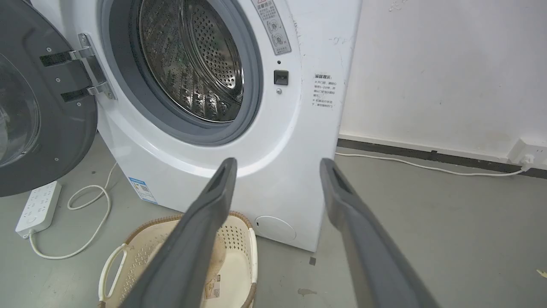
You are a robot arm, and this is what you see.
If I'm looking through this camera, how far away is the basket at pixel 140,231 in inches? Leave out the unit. 19.4
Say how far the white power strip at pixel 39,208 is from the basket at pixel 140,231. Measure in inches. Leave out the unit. 21.4
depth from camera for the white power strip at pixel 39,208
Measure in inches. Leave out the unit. 27.5
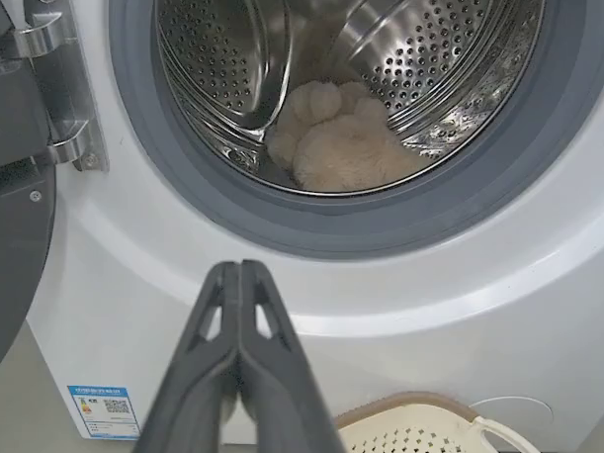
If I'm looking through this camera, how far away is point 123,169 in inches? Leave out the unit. 14.8
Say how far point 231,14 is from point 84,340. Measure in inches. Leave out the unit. 18.2
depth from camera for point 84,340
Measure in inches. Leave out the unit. 18.2
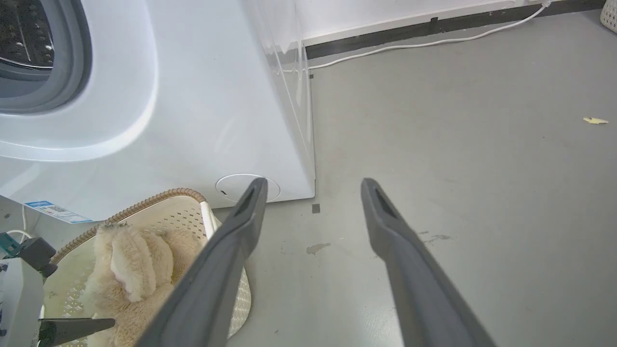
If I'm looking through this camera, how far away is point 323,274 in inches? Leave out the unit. 16.1
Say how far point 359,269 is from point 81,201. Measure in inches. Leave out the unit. 21.7
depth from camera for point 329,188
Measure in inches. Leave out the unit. 19.8
